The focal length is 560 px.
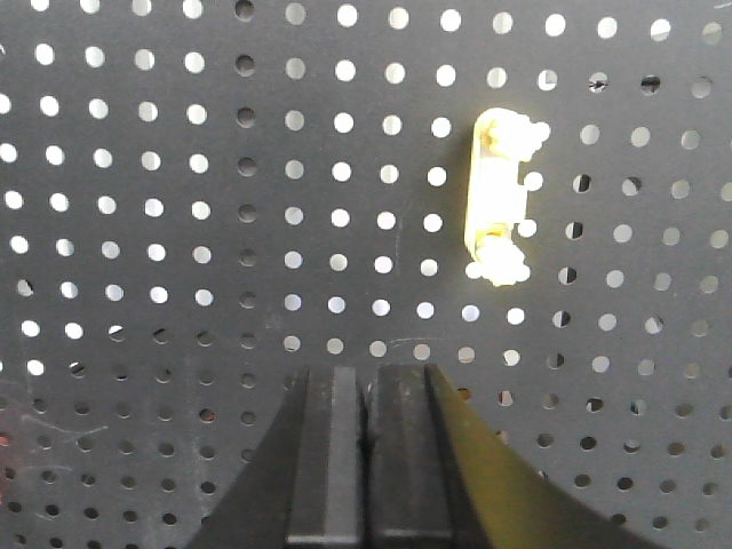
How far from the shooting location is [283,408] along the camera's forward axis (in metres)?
0.095

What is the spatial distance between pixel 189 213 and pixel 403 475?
13.5 centimetres

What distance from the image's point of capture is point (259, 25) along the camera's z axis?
177mm

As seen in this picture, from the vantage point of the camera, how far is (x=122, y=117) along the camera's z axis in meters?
0.183

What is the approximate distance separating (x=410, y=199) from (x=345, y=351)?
59 millimetres

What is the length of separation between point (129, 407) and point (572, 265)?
0.166m

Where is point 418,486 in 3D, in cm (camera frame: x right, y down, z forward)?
(0.7, 3.2, 7.9)

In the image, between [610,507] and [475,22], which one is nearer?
[475,22]

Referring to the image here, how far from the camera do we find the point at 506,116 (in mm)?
175

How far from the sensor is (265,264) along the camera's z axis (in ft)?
0.642

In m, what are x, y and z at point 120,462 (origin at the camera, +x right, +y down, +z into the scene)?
(-0.092, 0.078, 0.216)

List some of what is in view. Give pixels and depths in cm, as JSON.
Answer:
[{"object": "cream fitting", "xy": [500, 198], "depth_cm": 17.9}]

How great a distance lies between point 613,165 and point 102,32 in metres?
0.167

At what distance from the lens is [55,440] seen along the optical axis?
8.44 inches

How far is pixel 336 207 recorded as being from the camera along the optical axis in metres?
0.190

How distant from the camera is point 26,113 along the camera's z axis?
183mm

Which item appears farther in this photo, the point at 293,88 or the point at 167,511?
the point at 167,511
